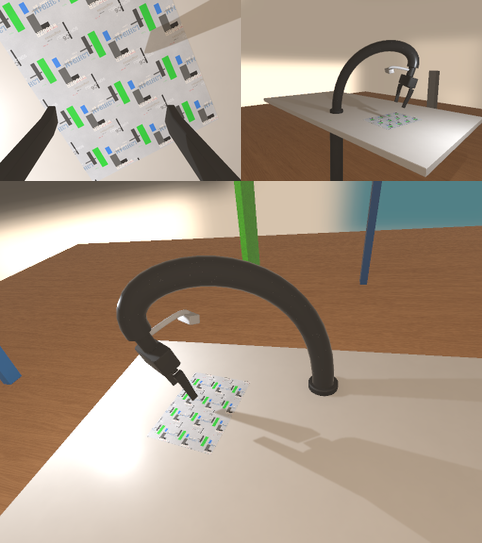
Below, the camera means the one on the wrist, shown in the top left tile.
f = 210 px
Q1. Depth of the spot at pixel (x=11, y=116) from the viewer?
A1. 27.5 cm

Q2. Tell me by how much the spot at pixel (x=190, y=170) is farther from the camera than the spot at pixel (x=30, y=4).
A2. 9.2 cm

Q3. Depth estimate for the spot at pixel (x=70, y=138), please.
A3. 29.5 cm

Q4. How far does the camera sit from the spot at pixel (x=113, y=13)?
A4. 26.0 cm

